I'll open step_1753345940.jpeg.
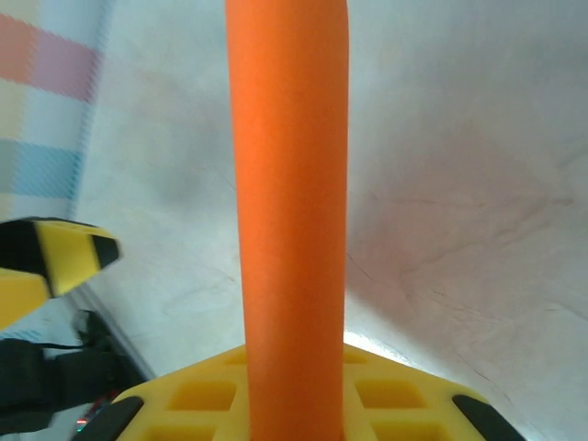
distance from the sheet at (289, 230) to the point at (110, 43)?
61.4 centimeters

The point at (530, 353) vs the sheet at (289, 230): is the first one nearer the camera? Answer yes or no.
no

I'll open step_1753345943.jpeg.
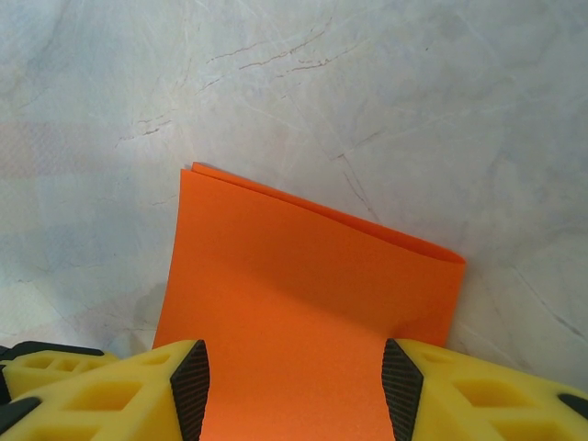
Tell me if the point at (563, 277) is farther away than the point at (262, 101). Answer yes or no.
no

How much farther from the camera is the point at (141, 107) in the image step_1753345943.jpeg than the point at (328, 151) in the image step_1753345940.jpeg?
8.6 centimeters

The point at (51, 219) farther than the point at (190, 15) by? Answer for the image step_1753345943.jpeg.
8.9 centimeters

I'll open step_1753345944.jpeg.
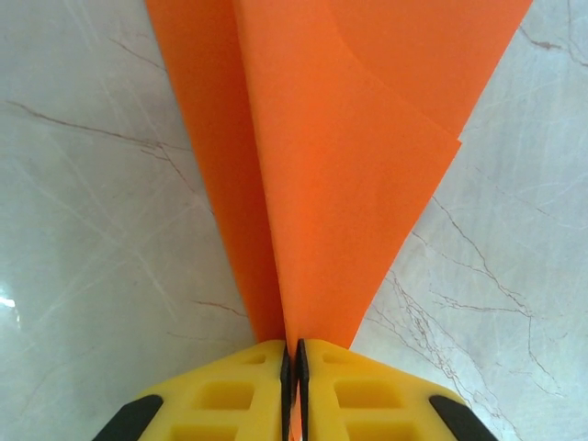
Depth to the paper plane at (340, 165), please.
8.8 centimeters

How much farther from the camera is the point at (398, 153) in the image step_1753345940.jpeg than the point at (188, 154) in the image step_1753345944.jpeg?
13.8 centimeters

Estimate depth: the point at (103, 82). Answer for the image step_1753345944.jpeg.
6.9 centimeters

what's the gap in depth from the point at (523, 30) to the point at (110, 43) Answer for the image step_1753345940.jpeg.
36.0 centimeters

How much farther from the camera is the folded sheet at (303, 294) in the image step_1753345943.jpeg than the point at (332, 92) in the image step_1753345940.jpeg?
5.5 centimeters

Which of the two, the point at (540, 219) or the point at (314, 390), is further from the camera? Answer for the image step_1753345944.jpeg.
the point at (540, 219)

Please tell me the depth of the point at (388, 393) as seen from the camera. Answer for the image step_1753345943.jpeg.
8.9 centimeters

